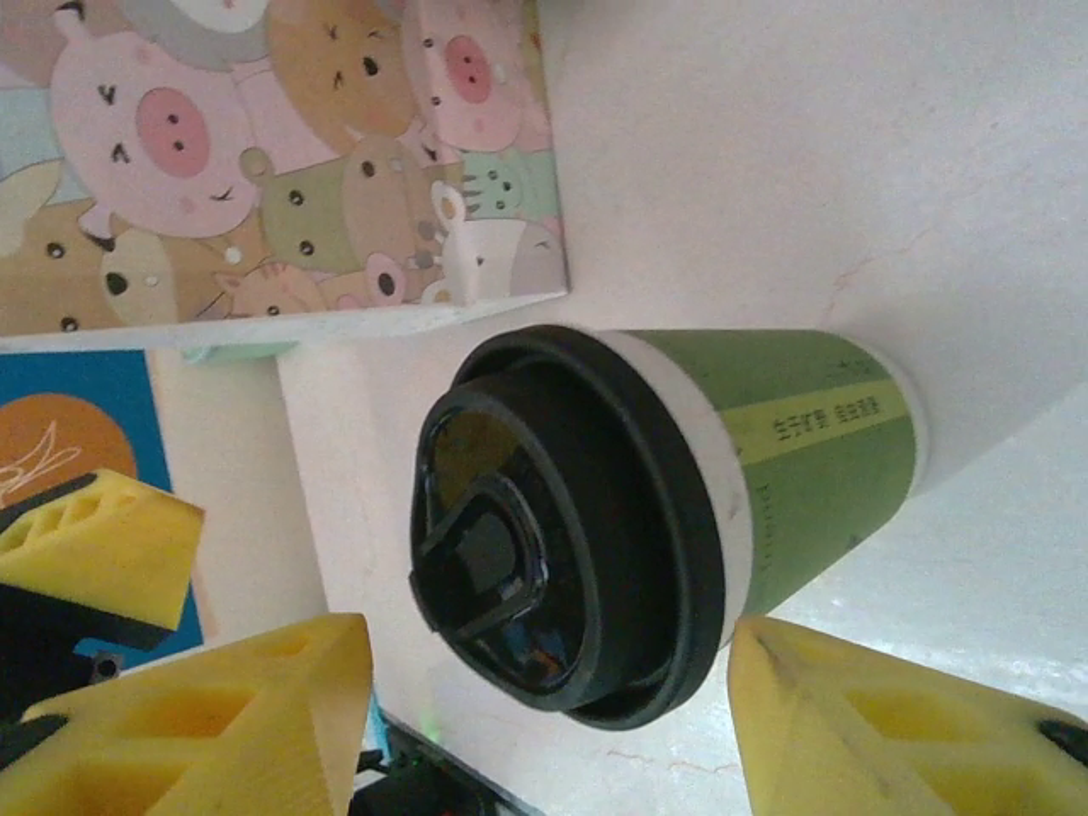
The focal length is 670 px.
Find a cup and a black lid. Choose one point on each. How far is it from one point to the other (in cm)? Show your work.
Cup: at (629, 492), depth ≈ 11.8 cm
Black lid: at (568, 577), depth ≈ 12.0 cm
Gap across the image ≈ 1.9 cm
Depth gap = 12.0 - 11.8 = 0.2 cm
Total distance = sqrt(gap across the image^2 + depth gap^2) = sqrt(1.9^2 + 0.2^2) = 1.9 cm
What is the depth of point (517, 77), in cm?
29.5
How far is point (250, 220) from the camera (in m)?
0.23
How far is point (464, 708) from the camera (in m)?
0.49
